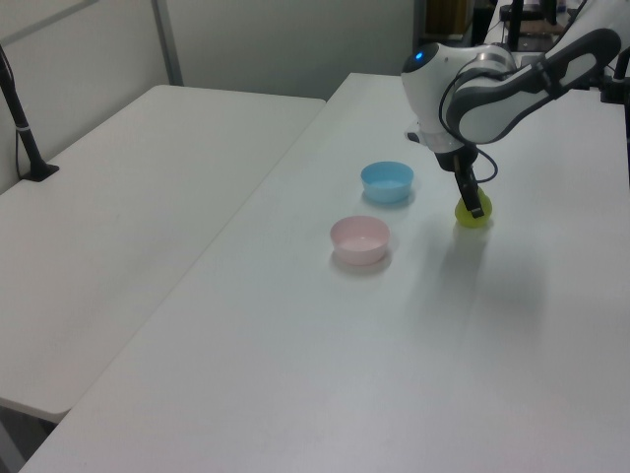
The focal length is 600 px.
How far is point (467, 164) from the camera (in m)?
1.096
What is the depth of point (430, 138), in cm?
106.4
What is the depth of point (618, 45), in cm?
82.0
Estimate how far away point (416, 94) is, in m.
0.998
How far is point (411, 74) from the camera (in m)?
0.979
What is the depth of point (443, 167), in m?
1.118
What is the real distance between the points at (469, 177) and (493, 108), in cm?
23.5
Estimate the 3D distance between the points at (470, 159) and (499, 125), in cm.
18.8
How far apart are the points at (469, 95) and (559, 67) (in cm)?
13.0
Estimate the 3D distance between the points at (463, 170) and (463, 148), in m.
0.046
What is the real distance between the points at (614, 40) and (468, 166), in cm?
34.1
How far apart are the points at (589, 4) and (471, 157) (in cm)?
33.1
